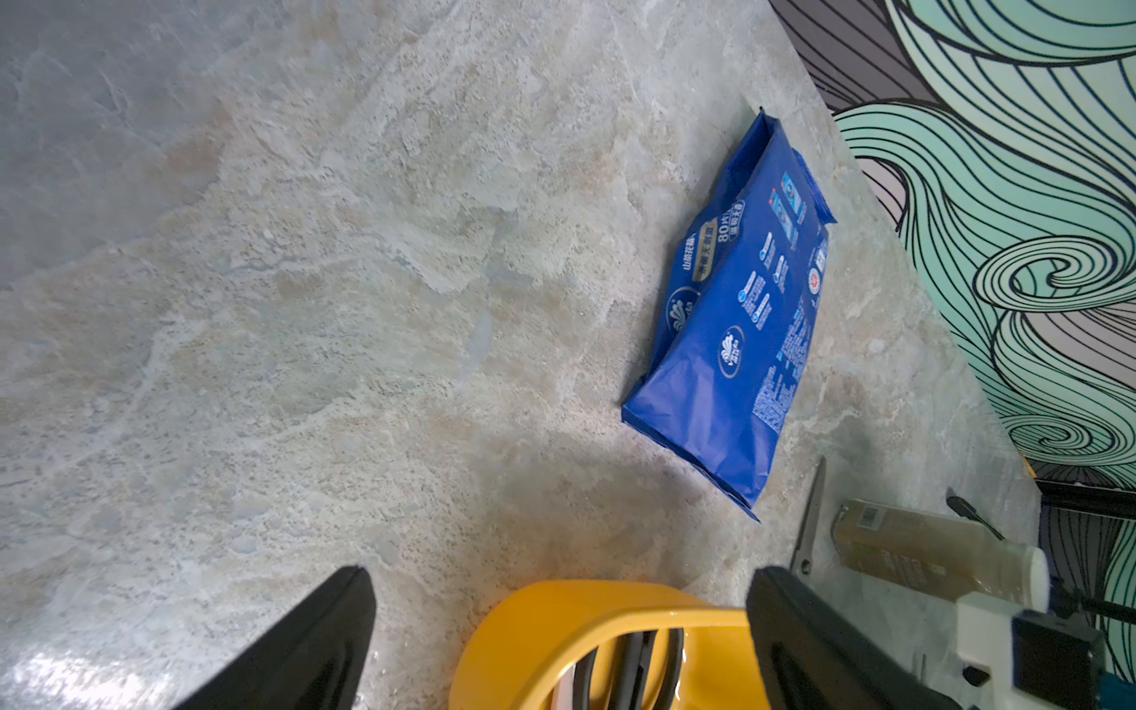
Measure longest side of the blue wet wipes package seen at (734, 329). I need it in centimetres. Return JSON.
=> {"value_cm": 20}
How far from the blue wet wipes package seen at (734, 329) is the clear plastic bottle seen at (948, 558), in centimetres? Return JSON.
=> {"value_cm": 21}
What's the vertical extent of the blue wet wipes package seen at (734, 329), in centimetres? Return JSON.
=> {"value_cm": 4}
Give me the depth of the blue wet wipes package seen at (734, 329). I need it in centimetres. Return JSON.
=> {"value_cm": 22}
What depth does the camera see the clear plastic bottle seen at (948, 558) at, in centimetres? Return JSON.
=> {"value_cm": 26}
